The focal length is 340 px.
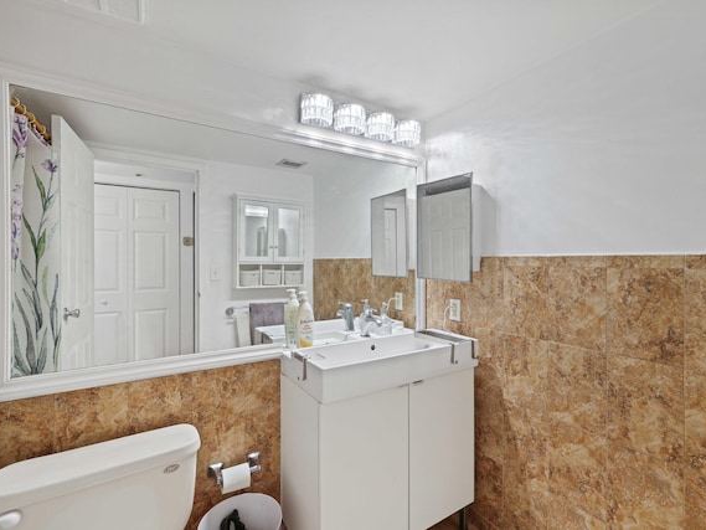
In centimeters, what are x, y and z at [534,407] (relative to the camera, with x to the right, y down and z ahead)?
(77, 60, 145)

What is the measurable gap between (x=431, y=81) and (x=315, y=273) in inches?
40.4

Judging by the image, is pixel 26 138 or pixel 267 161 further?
pixel 267 161

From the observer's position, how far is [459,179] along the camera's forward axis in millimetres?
1715

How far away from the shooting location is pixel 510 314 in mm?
1535

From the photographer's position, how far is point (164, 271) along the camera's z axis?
130cm

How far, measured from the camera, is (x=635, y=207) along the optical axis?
1.17 metres

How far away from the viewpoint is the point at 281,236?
1554mm

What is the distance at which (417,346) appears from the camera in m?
1.77

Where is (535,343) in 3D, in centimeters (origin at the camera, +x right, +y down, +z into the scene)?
(77, 33, 144)

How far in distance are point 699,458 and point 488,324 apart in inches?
30.7

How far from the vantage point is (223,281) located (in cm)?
141

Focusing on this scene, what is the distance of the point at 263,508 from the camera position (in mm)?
1391

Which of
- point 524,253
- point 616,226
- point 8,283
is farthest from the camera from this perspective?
point 524,253

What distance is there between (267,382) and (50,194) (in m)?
1.03

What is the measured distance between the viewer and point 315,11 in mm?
1139

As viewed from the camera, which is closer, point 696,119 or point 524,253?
point 696,119

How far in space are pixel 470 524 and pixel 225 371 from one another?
55.9 inches

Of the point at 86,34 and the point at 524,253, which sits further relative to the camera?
the point at 524,253

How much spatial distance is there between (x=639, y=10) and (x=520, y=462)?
1750mm

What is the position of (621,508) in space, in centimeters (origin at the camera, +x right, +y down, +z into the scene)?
(93, 84, 119)

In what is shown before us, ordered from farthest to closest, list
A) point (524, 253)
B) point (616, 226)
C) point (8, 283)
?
point (524, 253) > point (616, 226) > point (8, 283)

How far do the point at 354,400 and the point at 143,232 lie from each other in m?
1.00
